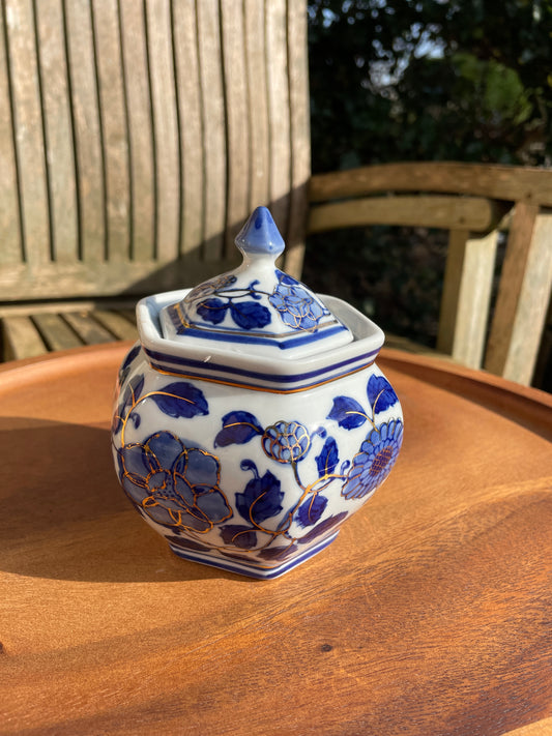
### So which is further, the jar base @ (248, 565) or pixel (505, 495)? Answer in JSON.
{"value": "pixel (505, 495)"}

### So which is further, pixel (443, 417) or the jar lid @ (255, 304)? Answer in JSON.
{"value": "pixel (443, 417)"}

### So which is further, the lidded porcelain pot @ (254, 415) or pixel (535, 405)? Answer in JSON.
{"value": "pixel (535, 405)"}

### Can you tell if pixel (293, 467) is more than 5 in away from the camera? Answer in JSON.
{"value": true}

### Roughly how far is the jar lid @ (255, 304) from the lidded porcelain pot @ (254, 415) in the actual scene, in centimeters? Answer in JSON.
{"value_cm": 4.0}

